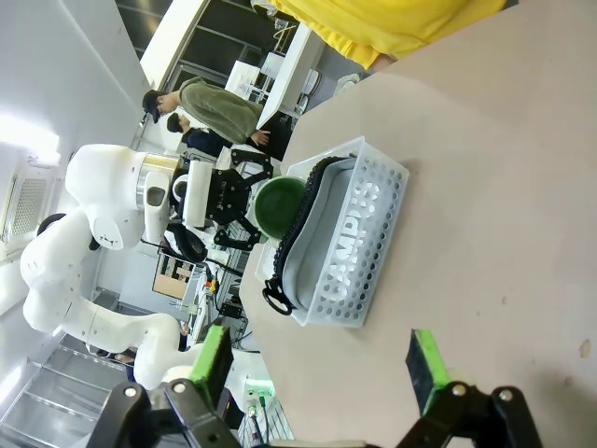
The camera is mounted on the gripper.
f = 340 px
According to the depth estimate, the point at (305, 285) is thirty-eight centimetres from the camera.
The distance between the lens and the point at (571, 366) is fourteen centimetres.
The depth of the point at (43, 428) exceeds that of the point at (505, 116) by one hundred ninety-three centimetres.
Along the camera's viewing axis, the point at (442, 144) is thirty-four centimetres out.
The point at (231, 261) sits two hundred twenty-seven centimetres from the camera.
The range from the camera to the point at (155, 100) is two hundred sixteen centimetres.
